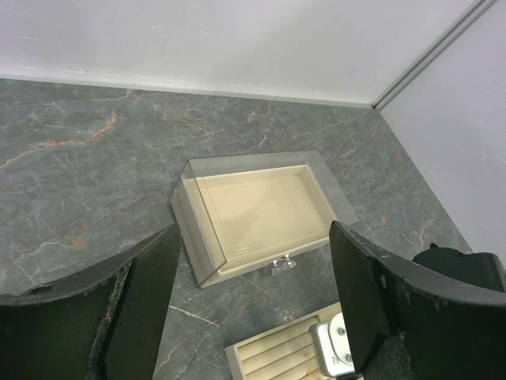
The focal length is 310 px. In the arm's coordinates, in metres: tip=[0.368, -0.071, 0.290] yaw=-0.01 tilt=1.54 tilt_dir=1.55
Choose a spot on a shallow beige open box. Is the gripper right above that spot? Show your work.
Shallow beige open box: pixel (202, 229)
Going straight down, the gripper lands at: (153, 342)
Gap right in the image ≈ 0.022 m
Gap up in the image ≈ 0.112 m
Image right, in the arm's axes = (cos(yaw), sin(yaw)) = (cos(-0.01), sin(-0.01)) = (1.000, -0.010)
Image up, in the arm's axes = (-sin(yaw), cos(yaw)) = (0.010, 1.000)
Move = gap right × image right + gap up × image up = 0.022 × (1.000, -0.010) + 0.112 × (0.010, 1.000) = (0.023, 0.112) m
Target = tip + move = (0.368, -0.071) + (0.023, 0.112) = (0.391, 0.041) m
Length of the move = √(0.023² + 0.112²) = 0.114 m
Lined up (within 0.02 m)? 0.114 ≥ 0.02, so no
